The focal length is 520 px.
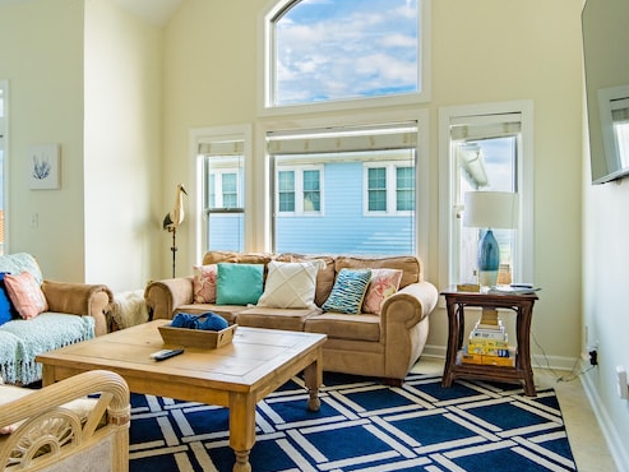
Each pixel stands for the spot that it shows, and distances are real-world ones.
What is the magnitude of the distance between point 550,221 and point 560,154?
20.0 inches

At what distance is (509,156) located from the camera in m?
4.22

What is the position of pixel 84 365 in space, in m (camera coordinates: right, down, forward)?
(-1.12, 0.63, 2.49)

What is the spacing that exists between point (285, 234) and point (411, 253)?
1.23 m

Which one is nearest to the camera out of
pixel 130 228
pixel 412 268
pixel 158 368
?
pixel 158 368

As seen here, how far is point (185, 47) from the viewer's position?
17.2ft

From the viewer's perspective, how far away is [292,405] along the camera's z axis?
3140mm

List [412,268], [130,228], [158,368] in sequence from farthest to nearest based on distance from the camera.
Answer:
[130,228], [412,268], [158,368]

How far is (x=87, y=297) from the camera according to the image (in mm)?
3796

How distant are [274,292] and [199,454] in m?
1.82

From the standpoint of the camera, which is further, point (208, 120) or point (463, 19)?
point (208, 120)

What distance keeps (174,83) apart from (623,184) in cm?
426

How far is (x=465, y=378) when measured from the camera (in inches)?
142

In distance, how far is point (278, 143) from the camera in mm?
4908

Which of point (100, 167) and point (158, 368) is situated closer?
point (158, 368)

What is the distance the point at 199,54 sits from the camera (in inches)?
204

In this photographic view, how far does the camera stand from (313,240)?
4.92m

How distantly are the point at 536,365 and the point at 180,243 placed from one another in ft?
11.3

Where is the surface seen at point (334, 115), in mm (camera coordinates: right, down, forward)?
(182, -1087, 4661)

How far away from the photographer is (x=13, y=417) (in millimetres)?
1391

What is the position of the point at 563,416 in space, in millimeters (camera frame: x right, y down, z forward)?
(1421, 1032, 3036)

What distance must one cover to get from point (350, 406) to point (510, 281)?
1.79 m
